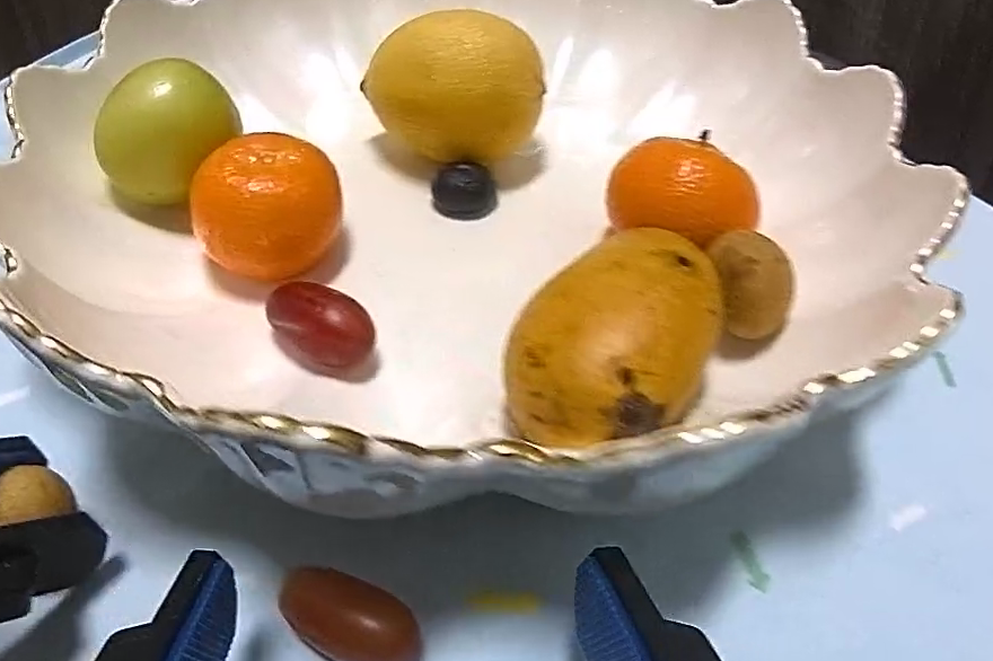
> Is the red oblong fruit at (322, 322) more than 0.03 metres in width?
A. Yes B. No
B.
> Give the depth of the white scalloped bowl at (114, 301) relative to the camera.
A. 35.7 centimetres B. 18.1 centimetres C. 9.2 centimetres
B.
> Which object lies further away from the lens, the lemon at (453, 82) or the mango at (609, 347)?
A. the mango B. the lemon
B.
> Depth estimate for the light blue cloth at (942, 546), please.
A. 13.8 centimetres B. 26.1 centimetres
A.
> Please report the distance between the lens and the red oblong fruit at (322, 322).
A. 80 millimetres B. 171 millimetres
B.
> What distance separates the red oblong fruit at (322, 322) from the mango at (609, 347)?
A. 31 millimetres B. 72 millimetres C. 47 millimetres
B.
